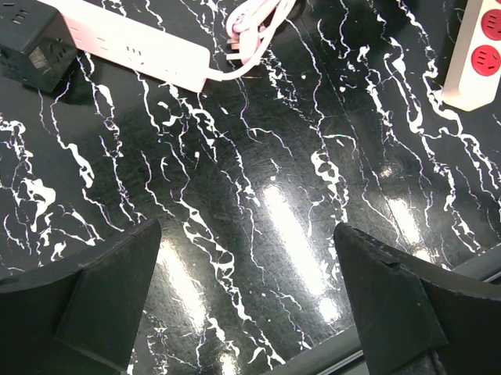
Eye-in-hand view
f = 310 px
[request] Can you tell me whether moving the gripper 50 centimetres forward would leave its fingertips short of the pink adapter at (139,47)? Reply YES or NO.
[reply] NO
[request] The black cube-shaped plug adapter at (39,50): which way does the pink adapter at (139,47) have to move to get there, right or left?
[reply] left
